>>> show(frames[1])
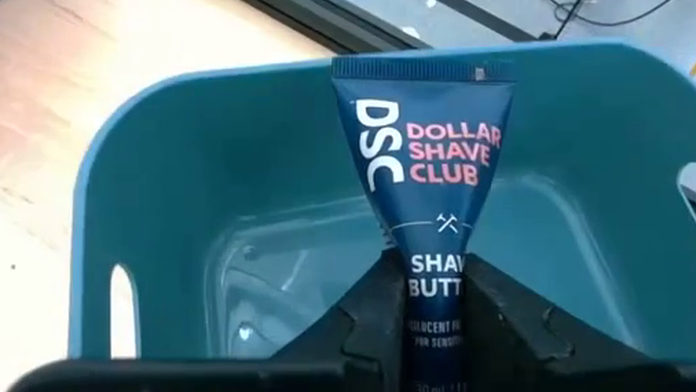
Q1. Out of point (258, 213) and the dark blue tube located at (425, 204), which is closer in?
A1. dark blue tube located at (425, 204)

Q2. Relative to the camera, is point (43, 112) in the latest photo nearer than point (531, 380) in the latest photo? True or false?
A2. false

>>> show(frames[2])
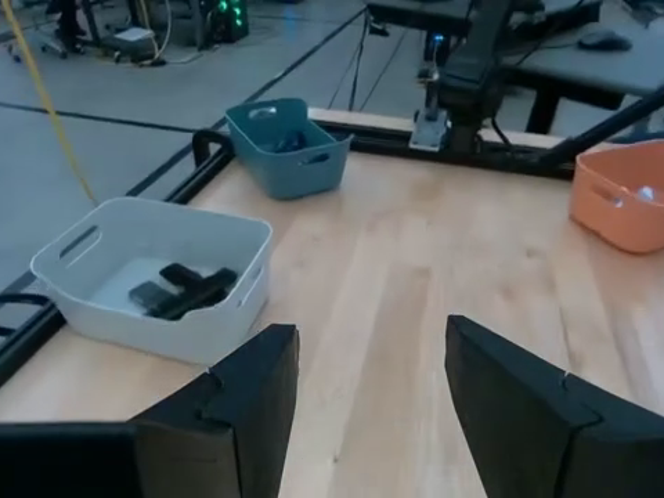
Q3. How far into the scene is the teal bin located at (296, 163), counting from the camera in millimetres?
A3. 603

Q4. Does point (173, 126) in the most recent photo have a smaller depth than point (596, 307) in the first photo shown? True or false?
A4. false

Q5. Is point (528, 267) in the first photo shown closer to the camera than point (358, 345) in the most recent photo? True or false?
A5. true

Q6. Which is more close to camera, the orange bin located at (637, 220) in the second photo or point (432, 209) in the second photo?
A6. orange bin located at (637, 220) in the second photo

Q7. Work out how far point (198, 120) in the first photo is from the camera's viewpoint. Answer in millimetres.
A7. 142

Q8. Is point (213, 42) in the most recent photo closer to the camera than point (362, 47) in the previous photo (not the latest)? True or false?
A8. false

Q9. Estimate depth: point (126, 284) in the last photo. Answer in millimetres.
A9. 490

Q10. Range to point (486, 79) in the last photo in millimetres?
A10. 663

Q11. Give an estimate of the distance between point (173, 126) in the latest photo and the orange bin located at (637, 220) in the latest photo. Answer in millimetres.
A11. 2823

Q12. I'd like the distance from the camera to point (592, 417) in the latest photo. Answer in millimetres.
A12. 60

